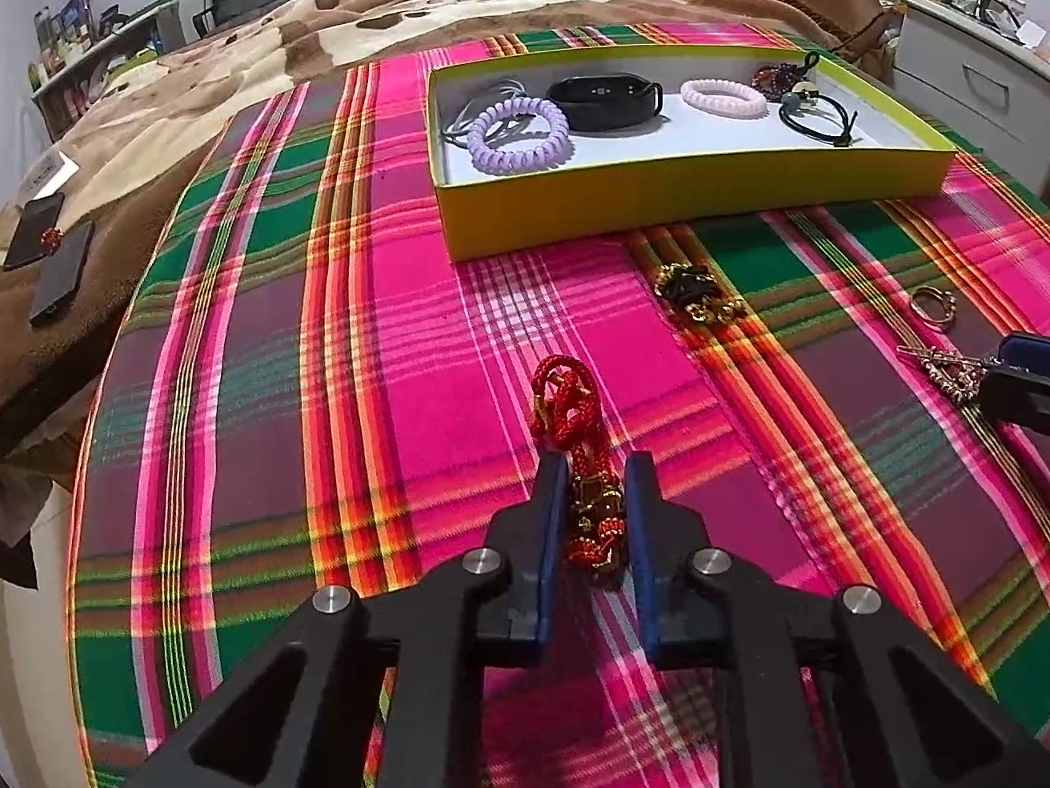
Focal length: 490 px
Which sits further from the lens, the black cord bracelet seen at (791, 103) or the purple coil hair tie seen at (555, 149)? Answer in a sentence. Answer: Comparing how far the purple coil hair tie seen at (555, 149) and the black cord bracelet seen at (791, 103) are from the camera, the farther is the black cord bracelet.
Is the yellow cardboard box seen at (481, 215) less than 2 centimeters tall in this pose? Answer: No.
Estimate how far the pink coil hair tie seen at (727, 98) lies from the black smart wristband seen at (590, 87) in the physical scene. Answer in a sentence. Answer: The Euclidean distance from the black smart wristband seen at (590, 87) to the pink coil hair tie seen at (727, 98) measures 10 centimeters.
